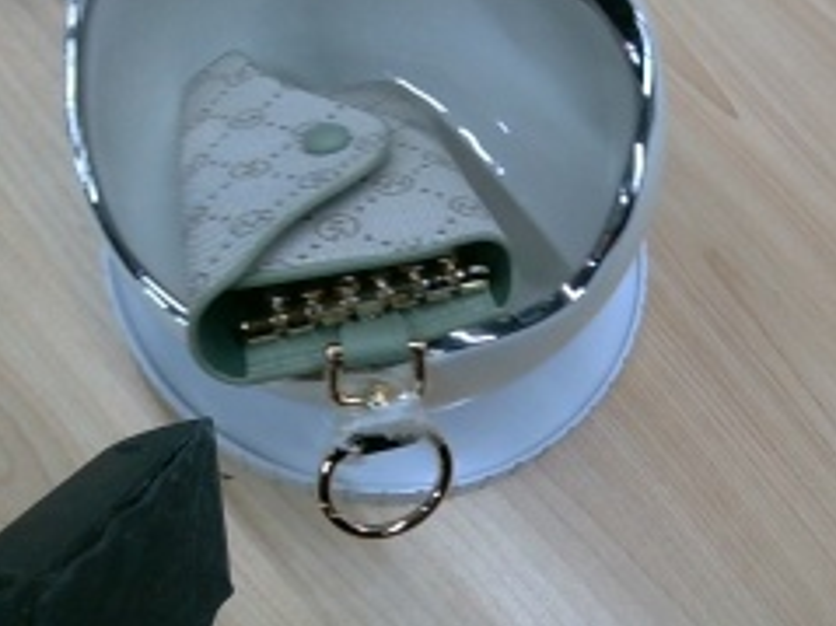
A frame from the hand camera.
Q: Any idea how far the white chrome-rimmed bowl seen at <526, 61> is from the grey patterned fabric pouch seen at <348, 253>?
A: roughly 8.3 centimeters
Q: Width of the grey patterned fabric pouch please.
A: Just about 5.8 centimeters.
Q: If I'm looking through this camera, how far away is the white chrome-rimmed bowl?
A: Looks like 19.0 centimeters.
